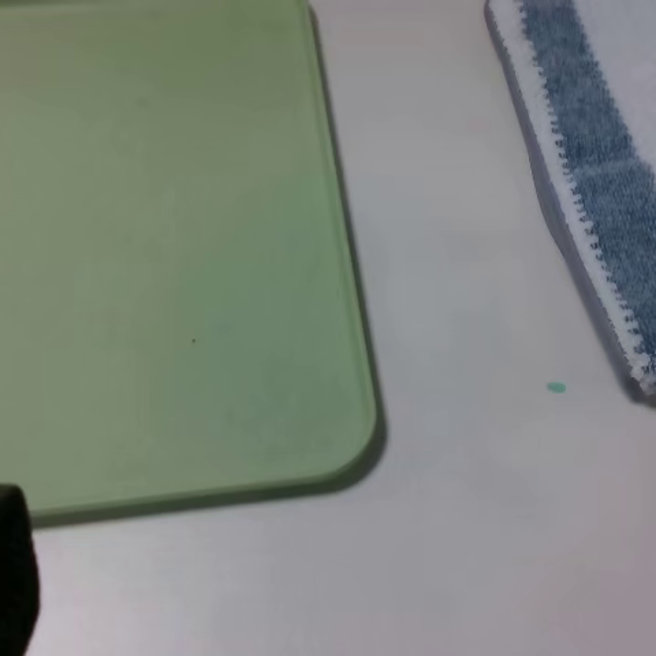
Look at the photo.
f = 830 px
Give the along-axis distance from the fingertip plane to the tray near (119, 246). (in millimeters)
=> 326
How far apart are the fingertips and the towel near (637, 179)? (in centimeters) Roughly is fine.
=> 37
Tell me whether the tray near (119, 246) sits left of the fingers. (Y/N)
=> Y
